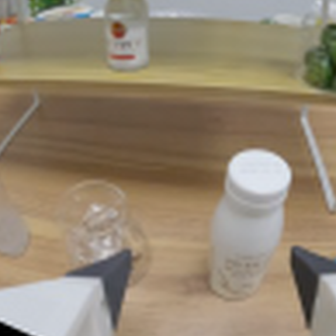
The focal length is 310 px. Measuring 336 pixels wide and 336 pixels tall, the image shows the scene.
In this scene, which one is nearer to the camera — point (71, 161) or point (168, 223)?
point (168, 223)

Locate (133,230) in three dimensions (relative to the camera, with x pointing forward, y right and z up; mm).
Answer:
(279, -33, -59)

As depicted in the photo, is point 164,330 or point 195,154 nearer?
point 164,330

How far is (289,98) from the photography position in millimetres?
229

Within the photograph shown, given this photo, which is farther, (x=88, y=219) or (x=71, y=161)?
(x=71, y=161)

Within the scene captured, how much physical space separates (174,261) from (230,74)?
0.189m

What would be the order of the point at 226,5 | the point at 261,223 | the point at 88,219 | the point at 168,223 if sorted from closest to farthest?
the point at 261,223 < the point at 88,219 < the point at 168,223 < the point at 226,5

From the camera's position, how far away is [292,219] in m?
0.324

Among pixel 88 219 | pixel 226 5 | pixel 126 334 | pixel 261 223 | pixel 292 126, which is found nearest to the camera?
pixel 261 223

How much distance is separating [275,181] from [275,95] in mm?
96

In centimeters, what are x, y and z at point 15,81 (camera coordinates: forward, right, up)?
(25.9, -15.0, 7.6)

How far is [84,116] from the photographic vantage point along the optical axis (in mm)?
491

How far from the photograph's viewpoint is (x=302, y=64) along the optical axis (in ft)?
0.736

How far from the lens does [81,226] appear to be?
0.929 feet

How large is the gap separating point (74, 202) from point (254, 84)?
0.631ft

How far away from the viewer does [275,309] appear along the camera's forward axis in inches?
9.81

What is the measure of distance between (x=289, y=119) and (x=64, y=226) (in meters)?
0.386

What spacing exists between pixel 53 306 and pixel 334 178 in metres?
0.379

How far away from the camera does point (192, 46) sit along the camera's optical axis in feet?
0.976

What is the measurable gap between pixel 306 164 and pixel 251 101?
17.0cm

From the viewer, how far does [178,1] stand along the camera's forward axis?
1825 mm

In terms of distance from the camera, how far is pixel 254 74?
247 mm

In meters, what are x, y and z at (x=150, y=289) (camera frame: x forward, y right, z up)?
(0.277, -0.019, -0.118)
